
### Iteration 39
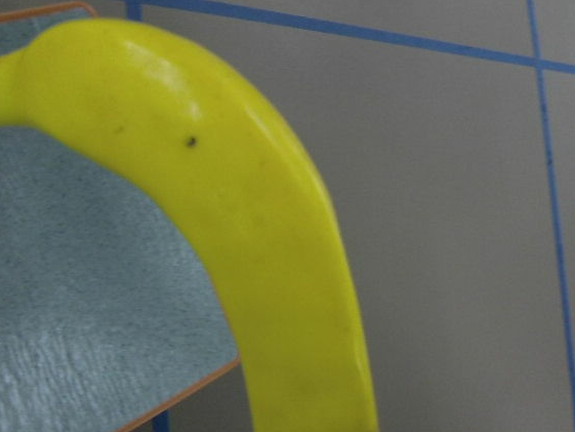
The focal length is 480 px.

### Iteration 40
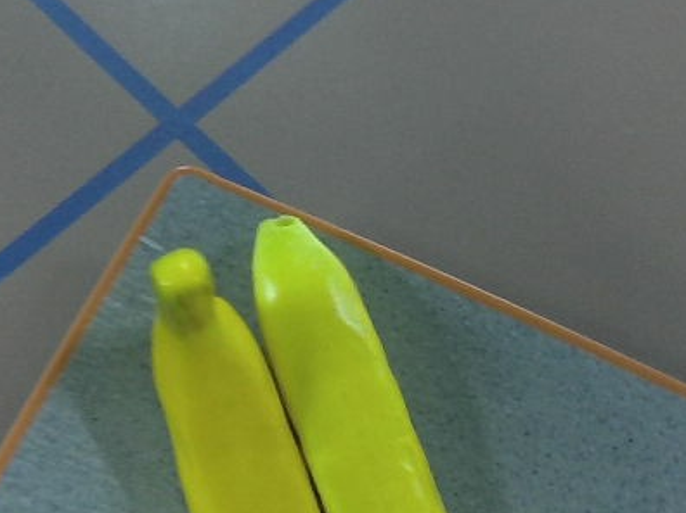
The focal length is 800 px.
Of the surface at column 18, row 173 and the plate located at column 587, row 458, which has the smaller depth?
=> the plate located at column 587, row 458
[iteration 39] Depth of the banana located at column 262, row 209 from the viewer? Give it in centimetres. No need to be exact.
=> 11 cm
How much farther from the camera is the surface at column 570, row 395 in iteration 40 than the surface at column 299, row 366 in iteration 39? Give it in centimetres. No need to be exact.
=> 14 cm
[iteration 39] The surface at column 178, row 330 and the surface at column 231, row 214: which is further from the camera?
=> the surface at column 178, row 330
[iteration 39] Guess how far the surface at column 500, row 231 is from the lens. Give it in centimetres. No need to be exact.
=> 45 cm
